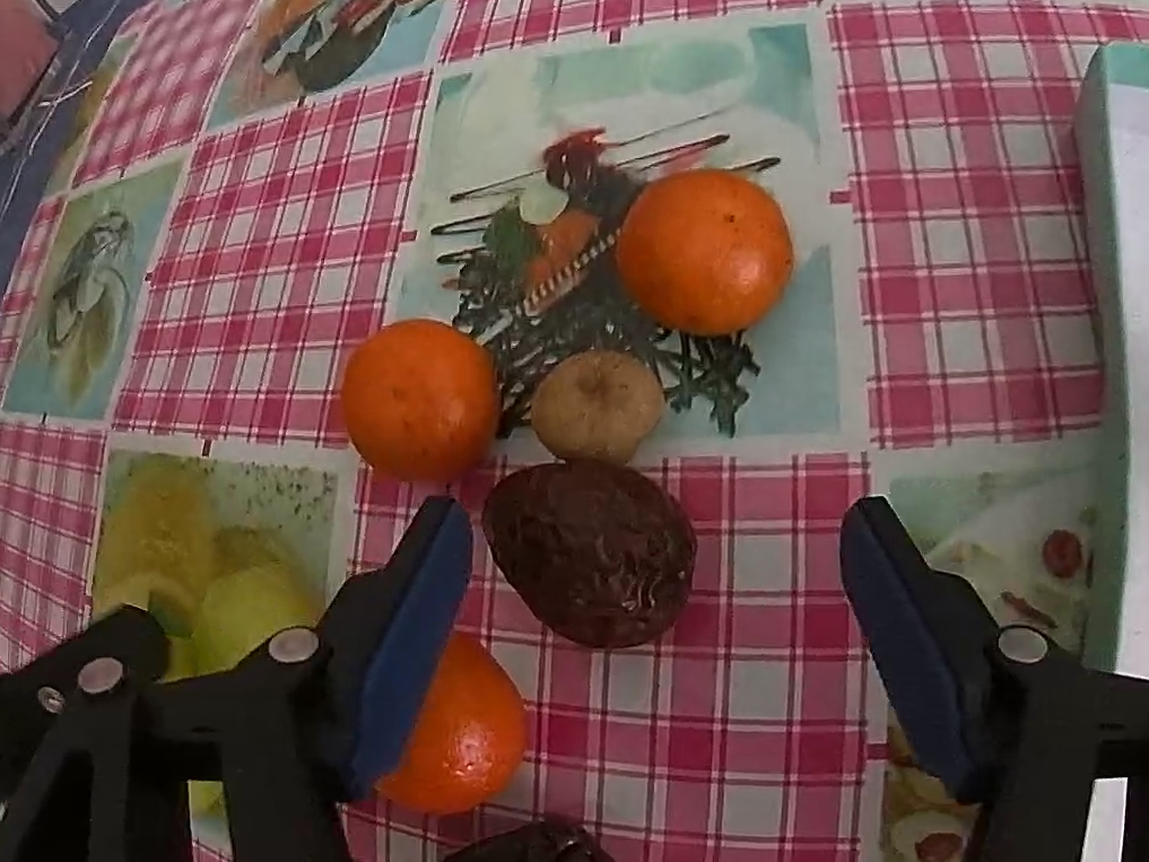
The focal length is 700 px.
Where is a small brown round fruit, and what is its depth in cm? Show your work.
Location: (599, 402)
Edges: (551, 372), (642, 441)
Size in the image = sqrt((642 - 551)^2 + (441 - 372)^2) = 114 px
Actual size ≈ 2.2 cm
Depth = focal length * actual size / size in the image = 700 * 2.2 / 114 = 13.5 cm
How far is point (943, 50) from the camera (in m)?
0.16
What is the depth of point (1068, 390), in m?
0.13
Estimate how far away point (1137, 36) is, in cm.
14.9
